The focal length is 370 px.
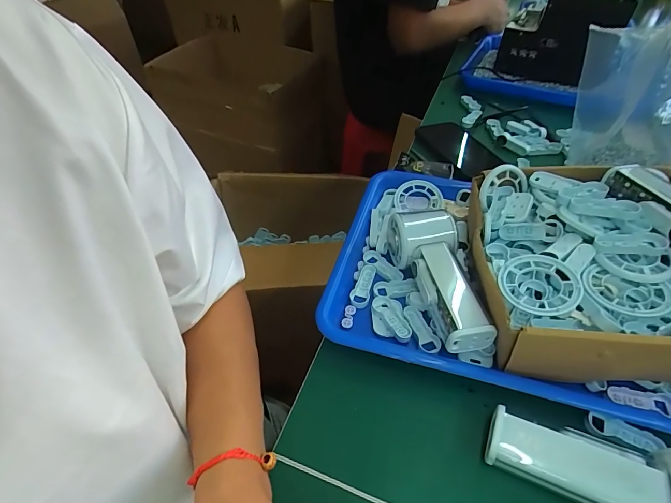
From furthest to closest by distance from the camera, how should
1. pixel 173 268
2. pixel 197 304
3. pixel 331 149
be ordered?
1. pixel 331 149
2. pixel 197 304
3. pixel 173 268

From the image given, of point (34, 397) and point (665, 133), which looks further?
point (665, 133)

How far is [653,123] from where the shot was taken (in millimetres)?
437

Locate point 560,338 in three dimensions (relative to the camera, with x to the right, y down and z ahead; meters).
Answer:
(0.153, 0.059, 0.250)

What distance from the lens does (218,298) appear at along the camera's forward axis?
0.286 meters

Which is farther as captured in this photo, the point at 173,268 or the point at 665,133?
the point at 665,133

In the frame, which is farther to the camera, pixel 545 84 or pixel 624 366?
pixel 545 84

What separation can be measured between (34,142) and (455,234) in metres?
0.327

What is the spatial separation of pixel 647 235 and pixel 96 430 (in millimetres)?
394

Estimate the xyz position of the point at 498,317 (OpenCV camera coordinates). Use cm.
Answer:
(12.3, 5.0, 27.8)

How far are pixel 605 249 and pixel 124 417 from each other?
355 mm

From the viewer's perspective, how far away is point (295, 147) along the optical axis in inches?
52.94

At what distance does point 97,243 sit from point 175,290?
6.7cm

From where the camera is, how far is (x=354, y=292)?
0.365m

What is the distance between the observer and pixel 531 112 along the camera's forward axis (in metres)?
0.573

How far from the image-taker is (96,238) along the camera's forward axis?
17.2cm

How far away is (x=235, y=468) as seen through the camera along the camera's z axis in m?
0.214

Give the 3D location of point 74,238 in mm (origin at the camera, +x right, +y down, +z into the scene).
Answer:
(-117, -6, 166)

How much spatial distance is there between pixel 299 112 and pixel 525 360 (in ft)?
3.687

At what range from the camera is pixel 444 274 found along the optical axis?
0.337 m

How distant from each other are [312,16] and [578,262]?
3.537 feet

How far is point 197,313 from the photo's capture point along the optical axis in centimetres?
26.3

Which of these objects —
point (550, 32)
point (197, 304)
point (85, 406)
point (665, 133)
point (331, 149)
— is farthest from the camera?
point (331, 149)
